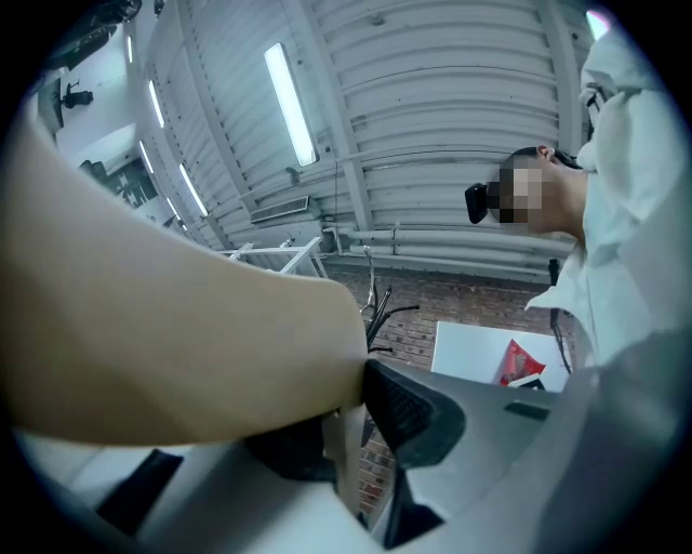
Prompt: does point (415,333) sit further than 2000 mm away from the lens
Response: no

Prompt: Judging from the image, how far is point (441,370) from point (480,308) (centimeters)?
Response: I'd say 108.7 cm.

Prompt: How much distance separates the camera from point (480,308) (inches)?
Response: It's roughly 44.3 in from the lens.

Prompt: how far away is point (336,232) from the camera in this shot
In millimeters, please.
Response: Estimated at 1805 mm.

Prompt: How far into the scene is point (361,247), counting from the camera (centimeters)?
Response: Roughly 174.6 cm from the viewpoint.

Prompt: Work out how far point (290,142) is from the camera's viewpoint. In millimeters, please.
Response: Estimated at 1583 mm.

